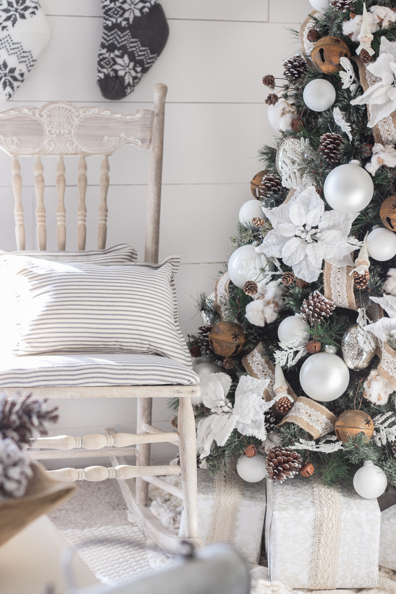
(1) For this image, determine the depth of the burlap ribbon at (263, 371). Answer in a sentence.
Solution: From where the picture was taken, the burlap ribbon at (263, 371) is about 5.0 feet away.
(2) Please determine how far apart the gold jingle bell at (329, 54) and the lace ribbon at (326, 535) are. Answer in a sentence.
Solution: The actual distance between the gold jingle bell at (329, 54) and the lace ribbon at (326, 535) is close to 3.1 feet.
(3) What depth does the camera see the white glass ornament at (324, 377) at? Answer in a sentence.
Solution: The white glass ornament at (324, 377) is at a depth of 4.5 feet.
(4) Depth of the lace ribbon at (326, 535) from the viewer? Answer in a sentence.
Solution: The picture puts the lace ribbon at (326, 535) at a depth of 4.5 feet.
(5) How far does the camera sit from the surface at (270, 274)? Answer in a sentence.
Solution: The depth of the surface at (270, 274) is 4.9 feet.
